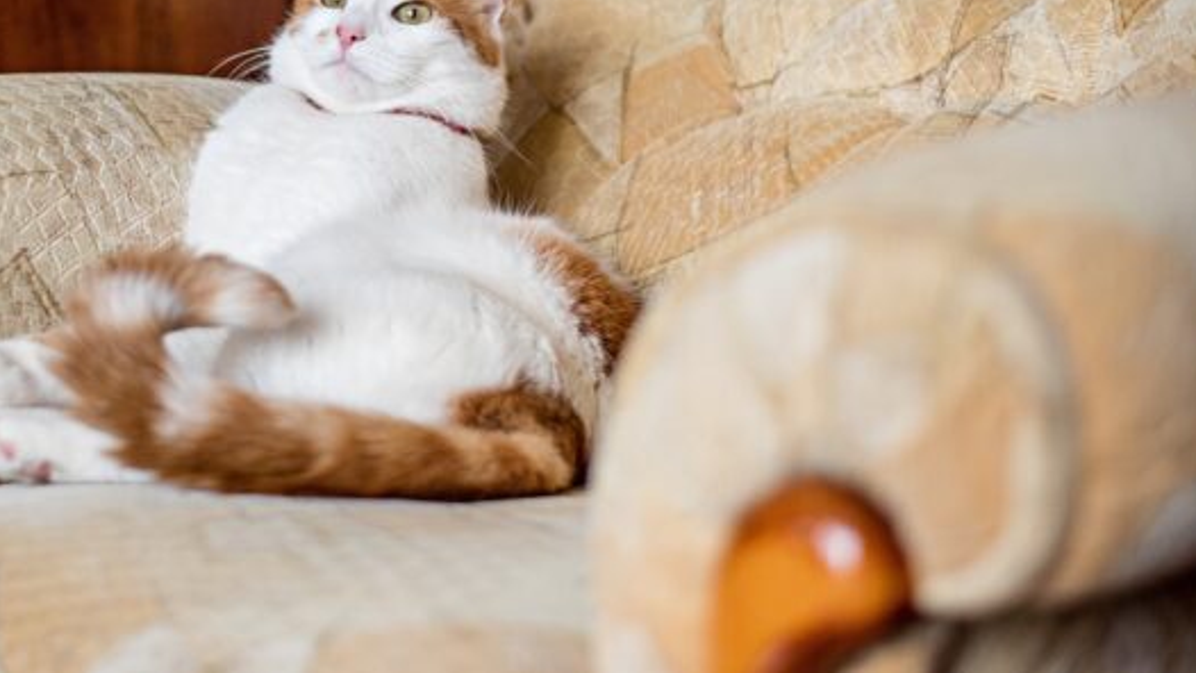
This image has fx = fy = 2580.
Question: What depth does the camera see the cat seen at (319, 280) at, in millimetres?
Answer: 1379 millimetres

